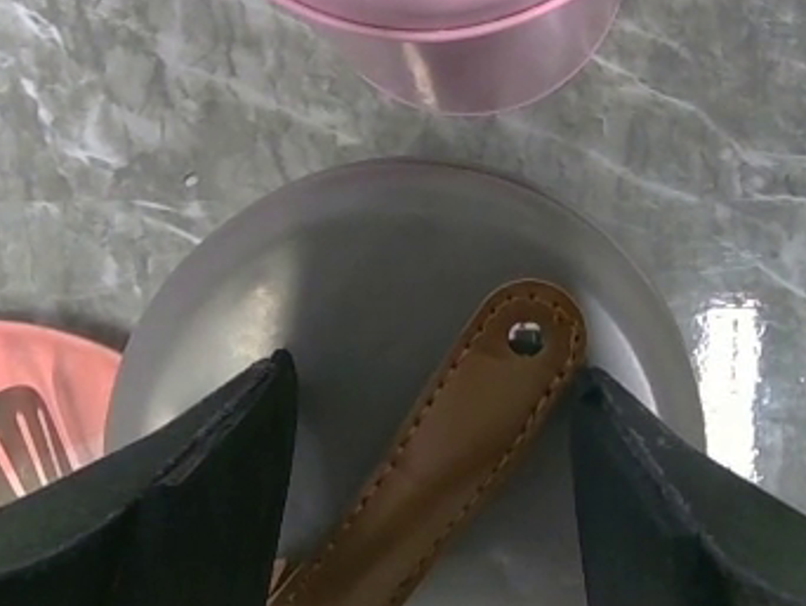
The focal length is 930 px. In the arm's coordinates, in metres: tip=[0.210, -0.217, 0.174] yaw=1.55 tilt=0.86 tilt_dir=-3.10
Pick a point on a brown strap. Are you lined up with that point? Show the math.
Brown strap: pixel (479, 416)
Where the gripper would land if lowered straight down: (431, 384)
Gap right in the image ≈ 0.008 m
Gap up in the image ≈ -0.004 m
Image right, in the arm's axes = (cos(yaw), sin(yaw)) = (cos(1.55), sin(1.55)) = (0.021, 1.000)
Image up, in the arm's axes = (-sin(yaw), cos(yaw)) = (-1.000, 0.021)
Move = gap right × image right + gap up × image up = 0.008 × (0.021, 1.000) + (-0.004) × (-1.000, 0.021) = (0.004, 0.008) m
New position = tip + move = (0.210, -0.217) + (0.004, 0.008) = (0.214, -0.209) m
Distance to move = √(0.004² + 0.008²) = 0.009 m
Lined up (within 0.02 m)? 0.009 < 0.02, so yes
